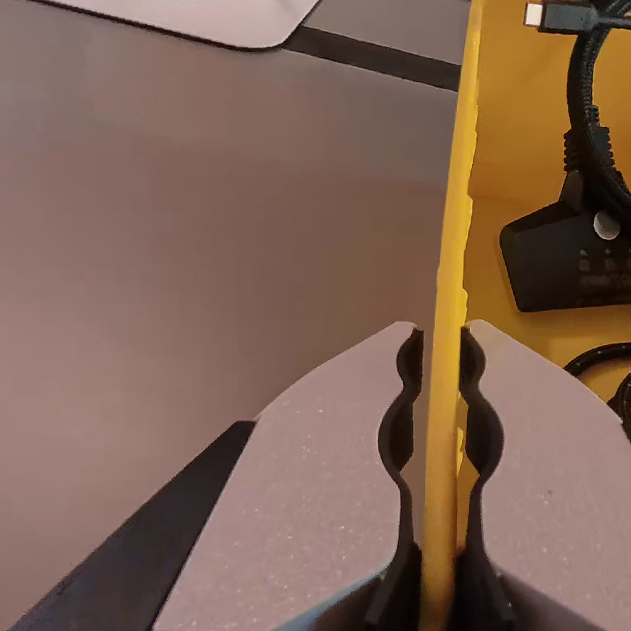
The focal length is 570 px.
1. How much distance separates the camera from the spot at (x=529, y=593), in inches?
approx. 2.4 in
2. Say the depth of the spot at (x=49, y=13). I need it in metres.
approx. 0.442 m
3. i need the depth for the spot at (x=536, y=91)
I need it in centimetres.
approx. 26.7 cm
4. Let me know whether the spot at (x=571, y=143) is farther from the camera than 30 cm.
nope
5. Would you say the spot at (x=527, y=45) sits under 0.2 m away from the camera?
nope
